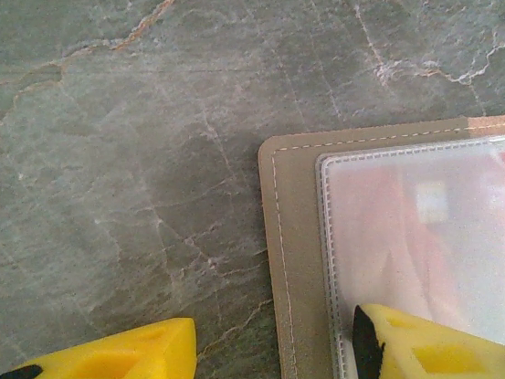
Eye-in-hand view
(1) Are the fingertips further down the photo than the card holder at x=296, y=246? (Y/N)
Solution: Y
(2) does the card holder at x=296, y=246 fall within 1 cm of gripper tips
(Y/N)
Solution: N
